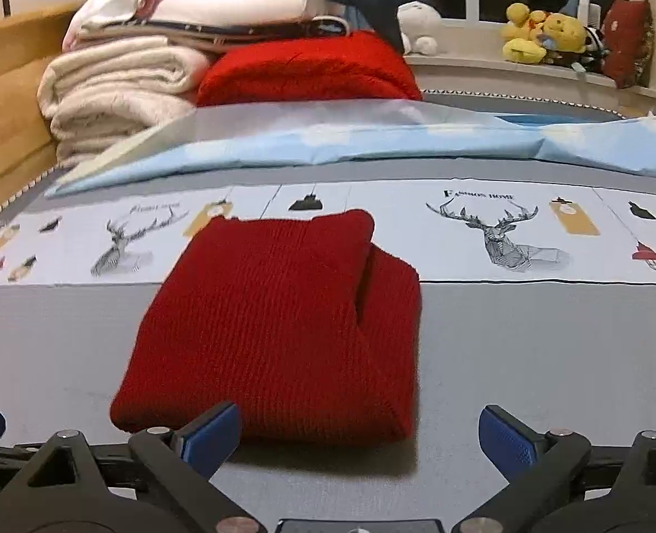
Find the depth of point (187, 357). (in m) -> 0.368 meters.
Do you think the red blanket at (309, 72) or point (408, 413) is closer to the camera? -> Point (408, 413).
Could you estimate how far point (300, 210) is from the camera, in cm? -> 72.4 centimeters.
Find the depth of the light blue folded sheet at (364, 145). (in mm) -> 924 millimeters.
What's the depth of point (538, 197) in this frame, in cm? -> 69.1 centimeters.
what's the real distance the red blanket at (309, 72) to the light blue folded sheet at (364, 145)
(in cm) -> 24.3 centimeters.
